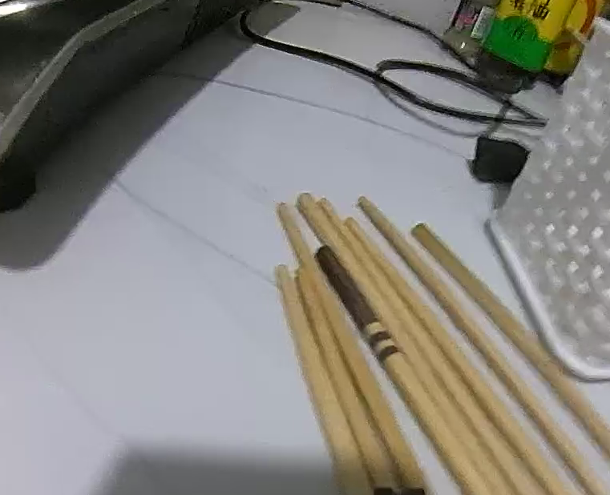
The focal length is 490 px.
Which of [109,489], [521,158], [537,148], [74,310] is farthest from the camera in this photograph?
[521,158]

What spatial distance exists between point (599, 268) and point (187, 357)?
0.145 metres

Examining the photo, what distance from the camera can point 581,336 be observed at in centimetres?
16.1

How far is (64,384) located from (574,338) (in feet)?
0.598

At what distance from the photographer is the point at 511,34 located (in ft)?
1.285

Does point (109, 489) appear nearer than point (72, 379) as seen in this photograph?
Yes

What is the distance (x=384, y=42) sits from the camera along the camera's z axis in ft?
1.418

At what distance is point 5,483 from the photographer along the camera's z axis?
114 millimetres

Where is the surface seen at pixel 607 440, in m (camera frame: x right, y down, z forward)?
(0.111, 0.067, 0.146)

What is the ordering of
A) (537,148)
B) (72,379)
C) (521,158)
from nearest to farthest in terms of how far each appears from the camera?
(72,379) → (537,148) → (521,158)

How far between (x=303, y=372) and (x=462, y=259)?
9.7cm

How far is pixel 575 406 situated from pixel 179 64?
0.320m

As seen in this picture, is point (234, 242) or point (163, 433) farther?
point (234, 242)

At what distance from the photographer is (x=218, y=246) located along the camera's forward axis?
0.195 metres

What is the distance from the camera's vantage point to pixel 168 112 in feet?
0.899

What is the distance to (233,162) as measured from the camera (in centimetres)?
24.1

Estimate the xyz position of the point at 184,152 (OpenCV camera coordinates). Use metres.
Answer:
(-0.061, -0.050, 0.243)

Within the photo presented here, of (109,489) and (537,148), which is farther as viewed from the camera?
(537,148)

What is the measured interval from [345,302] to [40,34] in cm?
15.9

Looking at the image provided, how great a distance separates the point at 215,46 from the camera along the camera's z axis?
1.187 feet

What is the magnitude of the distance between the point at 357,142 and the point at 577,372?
17.0 centimetres

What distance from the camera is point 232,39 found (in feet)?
1.244

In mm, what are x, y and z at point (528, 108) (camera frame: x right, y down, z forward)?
(182, -129, 382)
